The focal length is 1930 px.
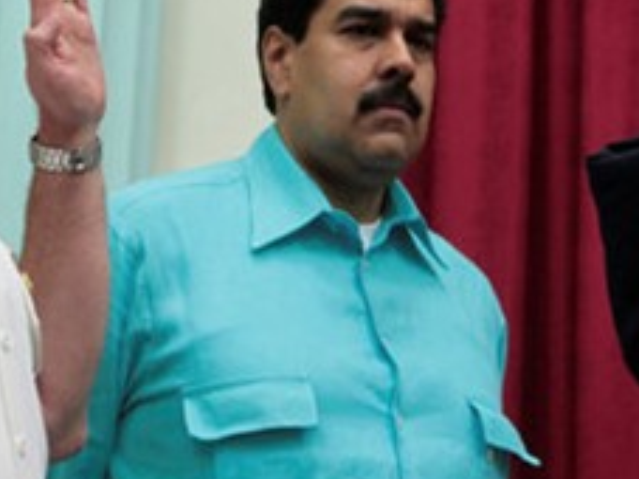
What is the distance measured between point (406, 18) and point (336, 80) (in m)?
0.14

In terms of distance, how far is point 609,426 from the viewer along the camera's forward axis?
2933mm

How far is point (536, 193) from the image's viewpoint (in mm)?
3109

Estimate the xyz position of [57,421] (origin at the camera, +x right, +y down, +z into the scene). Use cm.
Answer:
(-26, 18, 192)

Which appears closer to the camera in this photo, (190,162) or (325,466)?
(325,466)

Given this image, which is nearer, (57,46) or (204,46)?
(57,46)

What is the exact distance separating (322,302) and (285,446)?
0.68 feet

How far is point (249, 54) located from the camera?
3.38m

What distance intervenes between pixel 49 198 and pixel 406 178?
129cm

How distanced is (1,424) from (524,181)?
1602 mm

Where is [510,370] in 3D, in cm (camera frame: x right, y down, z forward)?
(30, 20, 301)

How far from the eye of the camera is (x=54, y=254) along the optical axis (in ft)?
6.43

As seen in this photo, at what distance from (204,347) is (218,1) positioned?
1346 mm

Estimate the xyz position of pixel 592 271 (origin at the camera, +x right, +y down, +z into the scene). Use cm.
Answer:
(43, 5, 299)

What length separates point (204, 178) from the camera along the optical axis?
7.80 ft

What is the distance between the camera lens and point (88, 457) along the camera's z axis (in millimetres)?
2210

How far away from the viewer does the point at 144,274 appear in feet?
7.33

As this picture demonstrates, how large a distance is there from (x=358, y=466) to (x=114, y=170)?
1270 millimetres

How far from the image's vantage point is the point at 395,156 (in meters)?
2.36

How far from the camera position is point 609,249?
2.19 m

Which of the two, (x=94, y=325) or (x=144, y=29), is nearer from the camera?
(x=94, y=325)
